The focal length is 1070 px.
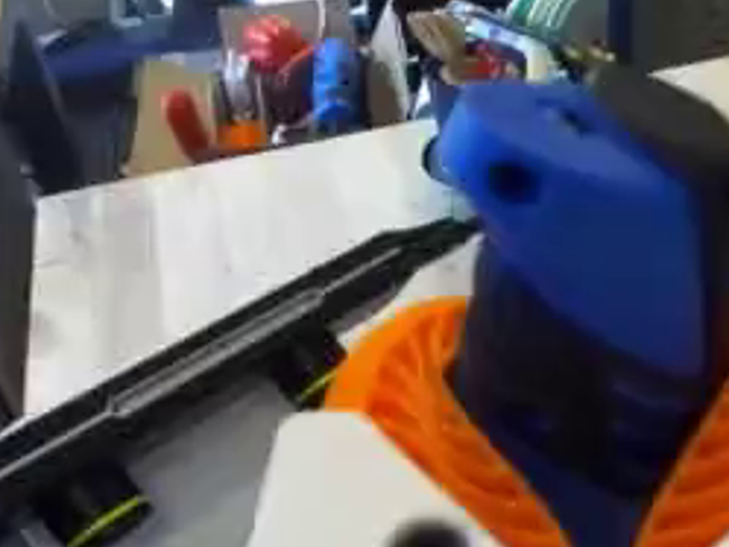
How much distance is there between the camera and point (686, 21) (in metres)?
2.73

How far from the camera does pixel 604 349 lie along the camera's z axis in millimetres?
141

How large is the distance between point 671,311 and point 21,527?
0.17 m

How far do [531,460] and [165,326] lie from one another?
614mm

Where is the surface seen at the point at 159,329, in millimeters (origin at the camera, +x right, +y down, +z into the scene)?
(-131, 37, 746)

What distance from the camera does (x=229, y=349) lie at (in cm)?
26.7

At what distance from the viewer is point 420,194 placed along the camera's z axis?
82.1 cm

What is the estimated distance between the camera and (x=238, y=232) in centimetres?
81.5

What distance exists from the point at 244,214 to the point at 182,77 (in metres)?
0.36

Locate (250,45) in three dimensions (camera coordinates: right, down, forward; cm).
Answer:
(-11.5, -24.0, 116.8)

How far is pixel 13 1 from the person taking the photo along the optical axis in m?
1.55

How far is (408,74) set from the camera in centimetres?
107.6

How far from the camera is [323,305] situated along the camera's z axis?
275 millimetres

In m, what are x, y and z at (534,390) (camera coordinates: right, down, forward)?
(0.023, 0.016, 0.147)

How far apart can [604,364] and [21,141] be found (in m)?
1.88

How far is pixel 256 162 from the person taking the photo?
886 millimetres
